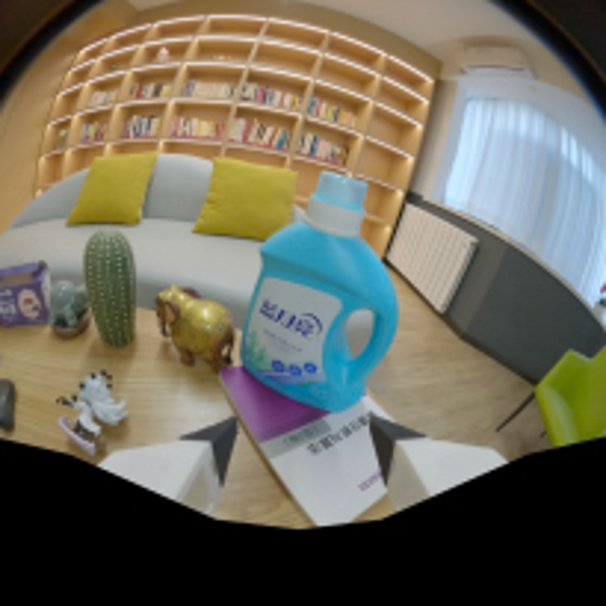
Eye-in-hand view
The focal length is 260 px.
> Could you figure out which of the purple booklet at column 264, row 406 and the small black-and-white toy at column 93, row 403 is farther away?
purple booklet
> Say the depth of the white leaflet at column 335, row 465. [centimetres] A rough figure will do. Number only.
26
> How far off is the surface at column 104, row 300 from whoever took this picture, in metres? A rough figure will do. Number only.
0.28
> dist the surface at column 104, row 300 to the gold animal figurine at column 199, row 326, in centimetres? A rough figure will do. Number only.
15
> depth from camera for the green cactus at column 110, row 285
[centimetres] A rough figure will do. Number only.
27
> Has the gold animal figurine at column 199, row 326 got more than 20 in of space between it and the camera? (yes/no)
No.
